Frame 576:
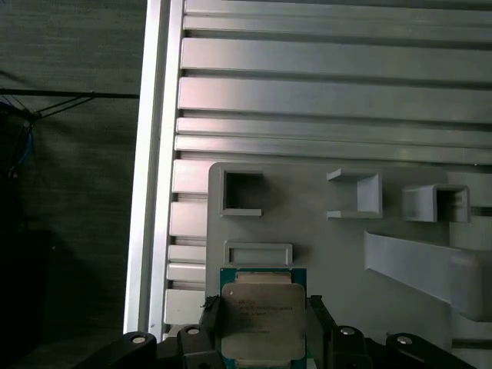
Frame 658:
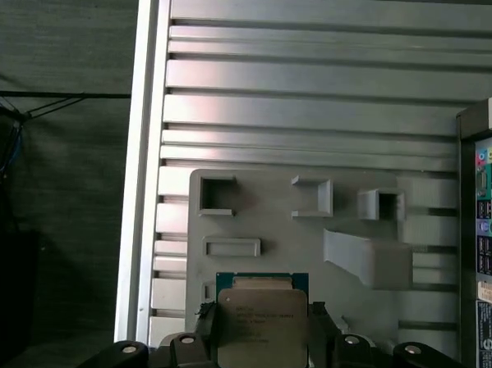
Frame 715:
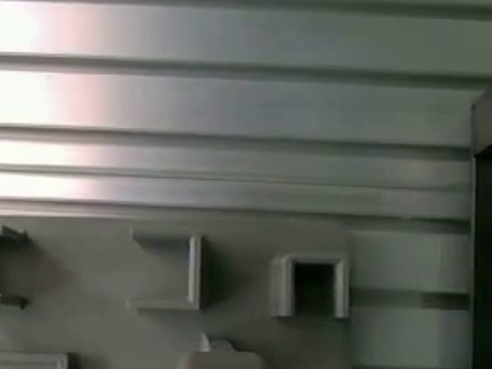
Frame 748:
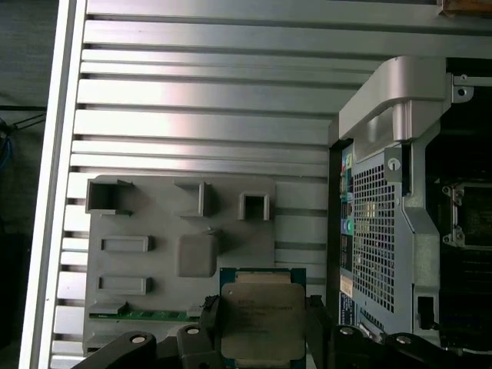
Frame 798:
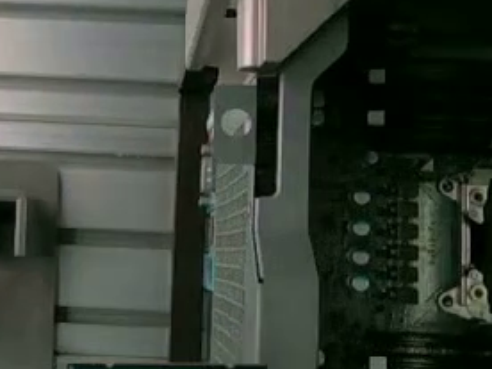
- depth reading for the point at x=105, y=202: 35.8 cm
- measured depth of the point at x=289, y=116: 21.7 cm
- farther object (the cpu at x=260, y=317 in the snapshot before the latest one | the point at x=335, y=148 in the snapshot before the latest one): the point at x=335, y=148 in the snapshot before the latest one
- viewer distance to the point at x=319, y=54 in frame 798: 22.1 cm
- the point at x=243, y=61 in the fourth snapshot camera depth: 37.9 cm
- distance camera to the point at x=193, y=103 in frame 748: 37.5 cm
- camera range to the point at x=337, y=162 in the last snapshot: 35.6 cm
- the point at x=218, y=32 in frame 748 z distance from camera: 38.3 cm
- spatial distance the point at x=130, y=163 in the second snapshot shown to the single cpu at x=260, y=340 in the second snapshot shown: 25.6 cm
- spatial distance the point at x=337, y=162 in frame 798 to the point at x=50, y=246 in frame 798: 14.8 cm
